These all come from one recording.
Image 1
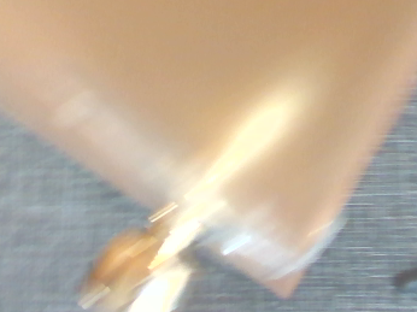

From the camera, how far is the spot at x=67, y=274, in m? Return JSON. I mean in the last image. {"answer_m": 1.28}
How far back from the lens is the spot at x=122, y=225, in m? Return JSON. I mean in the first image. {"answer_m": 1.29}
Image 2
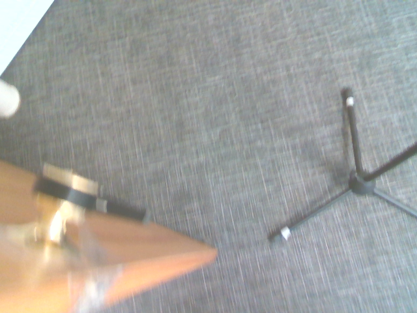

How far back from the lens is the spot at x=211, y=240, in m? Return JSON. {"answer_m": 1.26}
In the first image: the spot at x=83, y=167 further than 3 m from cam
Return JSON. {"answer": false}
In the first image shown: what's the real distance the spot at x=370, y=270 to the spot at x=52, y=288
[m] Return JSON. {"answer_m": 0.55}
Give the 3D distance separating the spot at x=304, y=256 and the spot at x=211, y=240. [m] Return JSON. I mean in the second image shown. {"answer_m": 0.29}
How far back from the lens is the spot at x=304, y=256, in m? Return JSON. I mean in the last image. {"answer_m": 1.22}
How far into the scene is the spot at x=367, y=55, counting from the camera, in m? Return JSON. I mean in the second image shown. {"answer_m": 1.34}
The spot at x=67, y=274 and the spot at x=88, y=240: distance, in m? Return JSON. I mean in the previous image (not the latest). {"answer_m": 0.07}
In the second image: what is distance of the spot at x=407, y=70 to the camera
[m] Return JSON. {"answer_m": 1.32}
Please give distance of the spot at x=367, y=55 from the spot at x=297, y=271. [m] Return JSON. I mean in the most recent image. {"answer_m": 0.75}
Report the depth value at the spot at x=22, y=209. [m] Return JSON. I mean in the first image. {"answer_m": 1.31}
